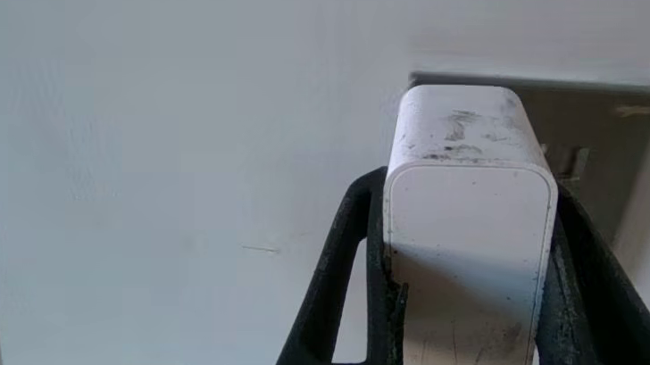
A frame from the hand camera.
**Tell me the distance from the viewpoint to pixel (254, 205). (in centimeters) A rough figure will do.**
22 cm

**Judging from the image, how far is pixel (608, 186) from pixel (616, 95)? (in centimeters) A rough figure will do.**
4 cm

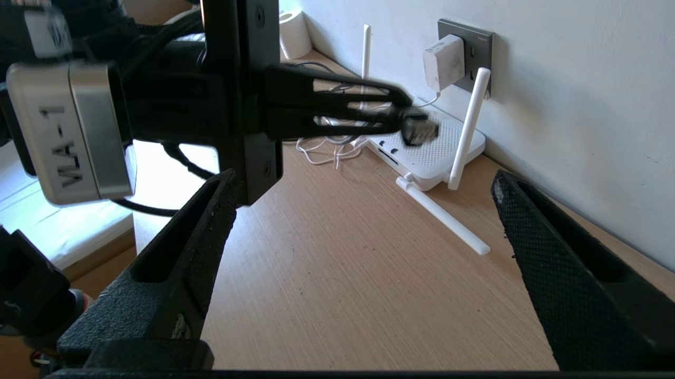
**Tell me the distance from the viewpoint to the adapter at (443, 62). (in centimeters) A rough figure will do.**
43 cm

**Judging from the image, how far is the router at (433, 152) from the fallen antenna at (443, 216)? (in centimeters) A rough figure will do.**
11 cm

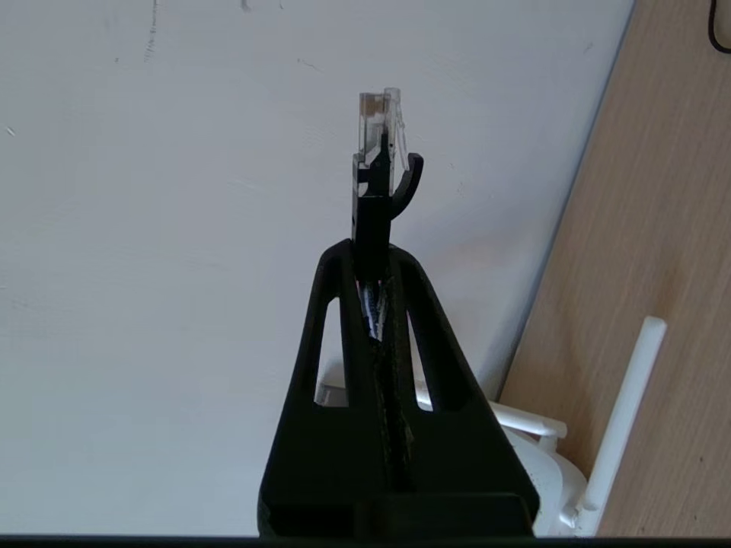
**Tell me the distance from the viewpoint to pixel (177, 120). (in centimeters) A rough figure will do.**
32 cm

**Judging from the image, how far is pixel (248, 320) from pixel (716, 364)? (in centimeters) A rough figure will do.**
34 cm

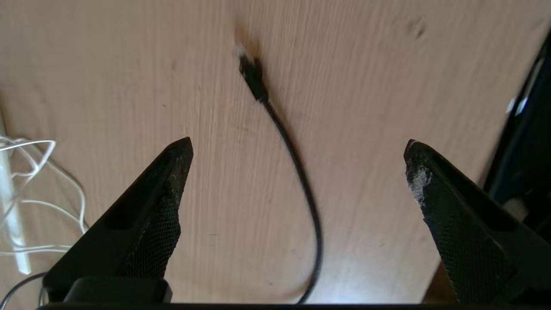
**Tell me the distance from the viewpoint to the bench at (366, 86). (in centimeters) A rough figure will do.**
21 cm

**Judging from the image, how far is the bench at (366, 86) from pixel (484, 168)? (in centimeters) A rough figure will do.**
11 cm

